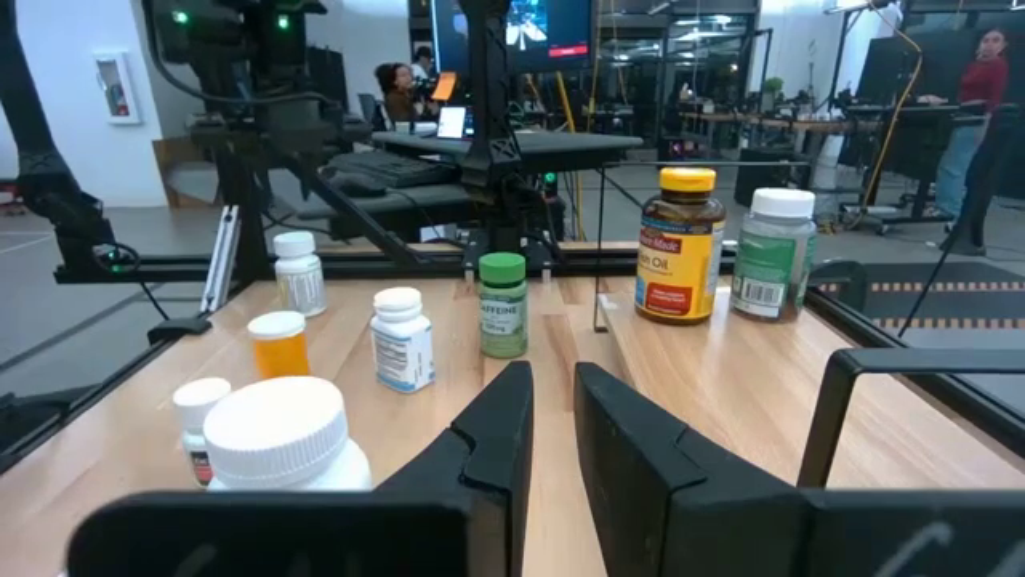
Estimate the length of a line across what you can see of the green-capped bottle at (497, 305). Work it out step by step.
Real span ≈ 4.3 cm
Edge pixels: (481, 306), (526, 305)
Span in pixels = sqrt((526 - 481)^2 + (306 - 305)^2) = 45 px
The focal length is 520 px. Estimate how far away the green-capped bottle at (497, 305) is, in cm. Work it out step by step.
Depth = focal length * real span / span in pixels = 520 * 4.3 / 45 = 49.7 cm
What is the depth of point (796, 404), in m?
0.355
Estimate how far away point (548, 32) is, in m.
1.115
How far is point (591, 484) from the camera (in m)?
0.090
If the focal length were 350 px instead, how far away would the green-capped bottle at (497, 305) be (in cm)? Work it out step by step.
Depth = focal length * real span / span in pixels = 350 * 4.3 / 45 = 33.4 cm
